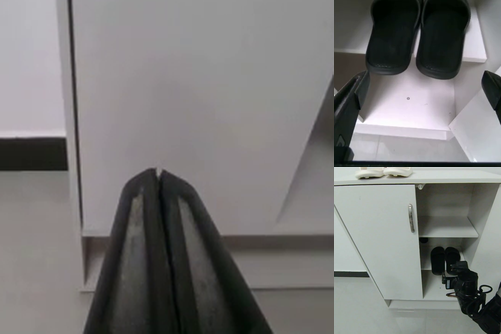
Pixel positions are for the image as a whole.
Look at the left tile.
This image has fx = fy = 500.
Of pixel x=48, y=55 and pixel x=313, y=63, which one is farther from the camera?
pixel x=48, y=55

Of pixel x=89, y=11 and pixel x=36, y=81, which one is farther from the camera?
pixel x=36, y=81

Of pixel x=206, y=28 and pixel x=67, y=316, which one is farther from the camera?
pixel x=67, y=316

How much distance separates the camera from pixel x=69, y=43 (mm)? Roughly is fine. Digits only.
387

